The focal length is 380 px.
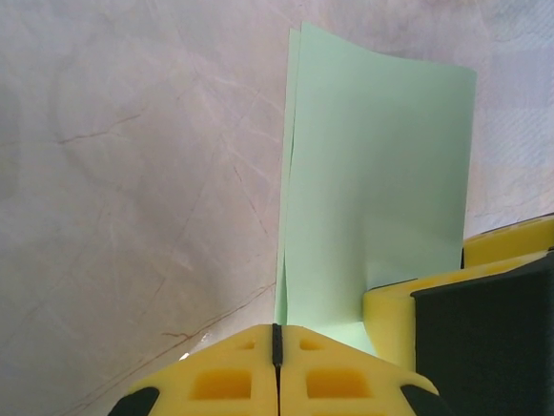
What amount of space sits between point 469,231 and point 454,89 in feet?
0.27

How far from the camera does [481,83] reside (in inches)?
7.75

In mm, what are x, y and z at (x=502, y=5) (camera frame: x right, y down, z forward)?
(125, -112, 204)

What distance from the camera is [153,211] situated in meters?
0.08

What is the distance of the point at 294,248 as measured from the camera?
0.381 feet

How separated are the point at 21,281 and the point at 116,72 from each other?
0.04 meters

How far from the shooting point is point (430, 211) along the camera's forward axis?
171 millimetres

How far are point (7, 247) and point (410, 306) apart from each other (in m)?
0.10

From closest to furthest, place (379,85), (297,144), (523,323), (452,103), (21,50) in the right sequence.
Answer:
1. (21,50)
2. (523,323)
3. (297,144)
4. (379,85)
5. (452,103)

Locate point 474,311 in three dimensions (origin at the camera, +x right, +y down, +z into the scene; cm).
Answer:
(5.0, 2.6, 9.5)

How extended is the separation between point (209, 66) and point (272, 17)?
0.03m

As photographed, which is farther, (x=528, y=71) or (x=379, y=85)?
(x=528, y=71)

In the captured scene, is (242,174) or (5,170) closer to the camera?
(5,170)

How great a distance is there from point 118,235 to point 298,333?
0.04 metres

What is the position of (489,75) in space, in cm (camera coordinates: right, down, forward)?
(11.7, -7.3, 20.4)

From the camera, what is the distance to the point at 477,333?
3.74 inches

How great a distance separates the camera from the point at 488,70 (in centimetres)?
20.2

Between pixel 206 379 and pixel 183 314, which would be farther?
pixel 183 314

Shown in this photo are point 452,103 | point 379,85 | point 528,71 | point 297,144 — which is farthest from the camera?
point 528,71

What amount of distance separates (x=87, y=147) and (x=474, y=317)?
0.324 feet

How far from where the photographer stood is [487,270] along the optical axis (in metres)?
0.10

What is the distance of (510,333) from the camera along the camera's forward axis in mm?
91

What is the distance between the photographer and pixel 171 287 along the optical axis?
89 millimetres
